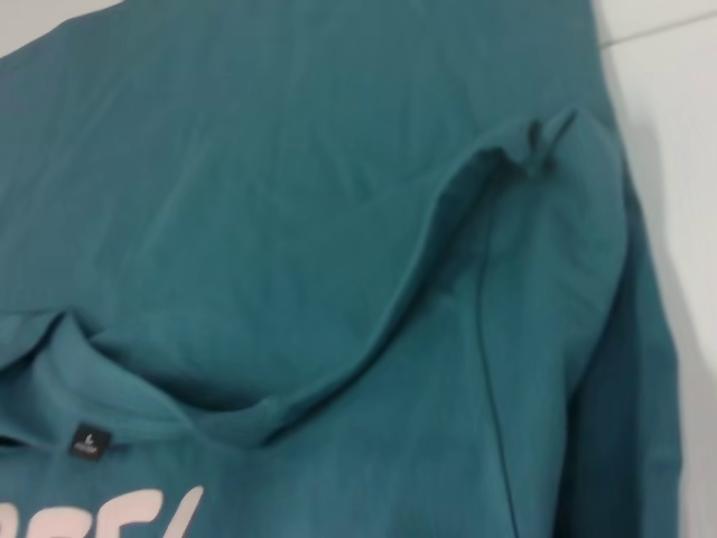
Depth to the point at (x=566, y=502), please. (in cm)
21.7
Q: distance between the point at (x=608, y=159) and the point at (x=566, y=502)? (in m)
0.128
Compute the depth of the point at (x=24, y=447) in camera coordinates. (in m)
0.330
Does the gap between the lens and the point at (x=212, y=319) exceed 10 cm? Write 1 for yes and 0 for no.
1
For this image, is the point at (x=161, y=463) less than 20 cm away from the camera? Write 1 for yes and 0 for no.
0
